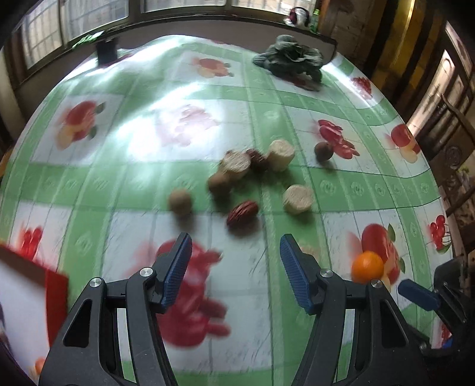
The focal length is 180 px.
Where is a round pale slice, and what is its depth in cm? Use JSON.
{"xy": [297, 199], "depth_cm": 15.9}
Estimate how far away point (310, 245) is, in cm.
15.0
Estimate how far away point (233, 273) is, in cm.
13.2
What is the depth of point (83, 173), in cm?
16.5
